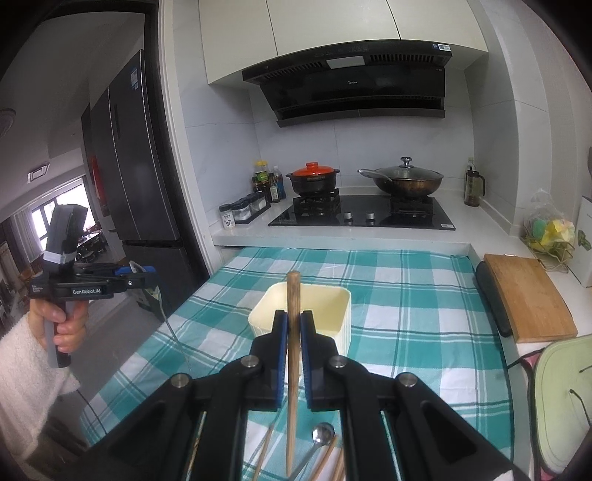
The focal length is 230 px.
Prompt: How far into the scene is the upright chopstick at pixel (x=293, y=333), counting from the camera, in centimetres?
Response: I'd estimate 11.9 cm.

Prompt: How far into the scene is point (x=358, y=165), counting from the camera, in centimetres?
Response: I'd estimate 112.0 cm.

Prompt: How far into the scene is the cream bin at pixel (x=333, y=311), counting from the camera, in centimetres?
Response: I'd estimate 43.2 cm.

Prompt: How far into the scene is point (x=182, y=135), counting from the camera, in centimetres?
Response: I'd estimate 73.7 cm.

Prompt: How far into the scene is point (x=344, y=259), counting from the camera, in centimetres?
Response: I'd estimate 71.1 cm.

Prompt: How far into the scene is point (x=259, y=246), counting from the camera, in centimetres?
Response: I'd estimate 88.6 cm.

